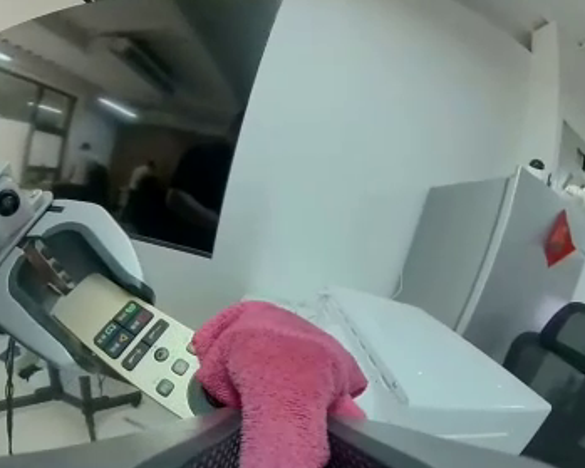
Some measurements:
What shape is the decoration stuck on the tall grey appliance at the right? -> Diamond-shaped
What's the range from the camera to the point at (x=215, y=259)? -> Estimated at 45.8 inches.
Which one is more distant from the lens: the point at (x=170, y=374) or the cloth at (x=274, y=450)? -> The point at (x=170, y=374) is the more distant one.
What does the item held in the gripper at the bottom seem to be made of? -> Soft, fluffy fabric
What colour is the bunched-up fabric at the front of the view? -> The fabric is pink.
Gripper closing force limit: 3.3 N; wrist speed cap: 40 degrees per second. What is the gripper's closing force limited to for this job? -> The gripper's closing force is limited to 3.3 N.
